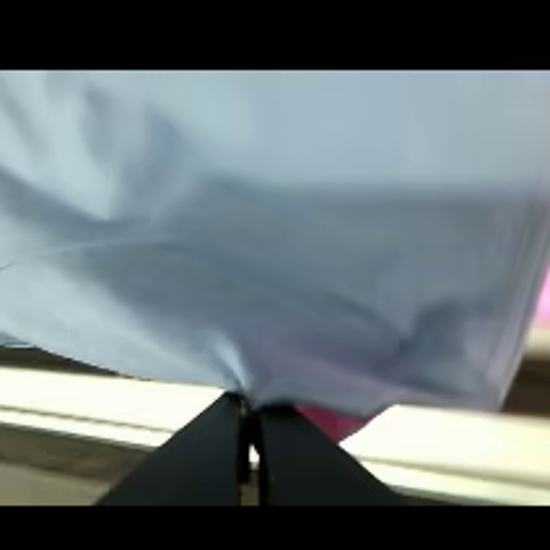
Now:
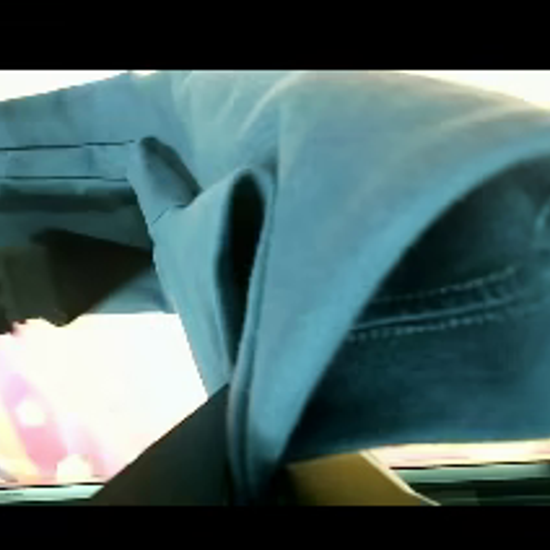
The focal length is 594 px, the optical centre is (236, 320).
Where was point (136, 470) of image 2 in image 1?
on the gripper
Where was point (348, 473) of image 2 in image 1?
on the gripper
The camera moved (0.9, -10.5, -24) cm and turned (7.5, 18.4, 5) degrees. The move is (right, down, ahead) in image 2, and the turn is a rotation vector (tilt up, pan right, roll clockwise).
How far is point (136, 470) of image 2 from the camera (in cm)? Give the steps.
In image 1: it moves with the camera, so can't triangulate
Depth by eye ≈ 10.9 cm
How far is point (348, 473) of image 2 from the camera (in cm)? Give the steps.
In image 1: it moves with the camera, so can't triangulate
Depth by eye ≈ 11.0 cm
